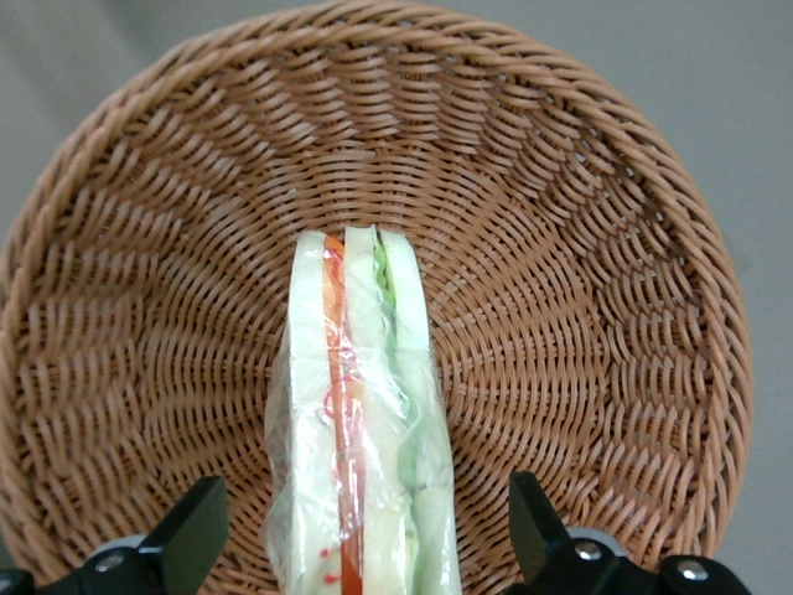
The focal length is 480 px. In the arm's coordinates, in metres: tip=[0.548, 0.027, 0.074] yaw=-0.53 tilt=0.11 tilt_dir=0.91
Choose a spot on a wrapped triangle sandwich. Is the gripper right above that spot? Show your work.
Wrapped triangle sandwich: pixel (361, 423)
Going straight down, the gripper lands at: (364, 458)
Gap right in the image ≈ 0.000 m
Gap up in the image ≈ 0.017 m
Image right, in the arm's axes = (cos(yaw), sin(yaw)) = (cos(-0.53), sin(-0.53)) = (0.863, -0.506)
Image up, in the arm's axes = (-sin(yaw), cos(yaw)) = (0.506, 0.863)
Move = gap right · image right + gap up · image up = 0.000 · (0.863, -0.506) + 0.017 · (0.506, 0.863) = (0.009, 0.015) m
New position = tip + move = (0.548, 0.027) + (0.009, 0.015) = (0.557, 0.042) m
Length of the move = √(0.009² + 0.015²) = 0.017 m
Lined up (within 0.02 m)? 0.017 < 0.02, so yes
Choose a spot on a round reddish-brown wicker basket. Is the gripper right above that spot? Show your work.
Round reddish-brown wicker basket: pixel (595, 311)
Going straight down, the gripper lands at: (364, 458)
Gap right in the image ≈ 0.105 m
Gap up in the image ≈ 0.045 m
Image right, in the arm's axes = (cos(yaw), sin(yaw)) = (cos(-0.53), sin(-0.53)) = (0.863, -0.506)
Image up, in the arm's axes = (-sin(yaw), cos(yaw)) = (0.506, 0.863)
Move = gap right · image right + gap up · image up = 0.105 · (0.863, -0.506) + 0.045 · (0.506, 0.863) = (0.113, -0.014) m
New position = tip + move = (0.548, 0.027) + (0.113, -0.014) = (0.661, 0.013) m
Length of the move = √(0.113² + (-0.014)²) = 0.114 m
Lined up (within 0.02 m)? 0.114 ≥ 0.02, so no
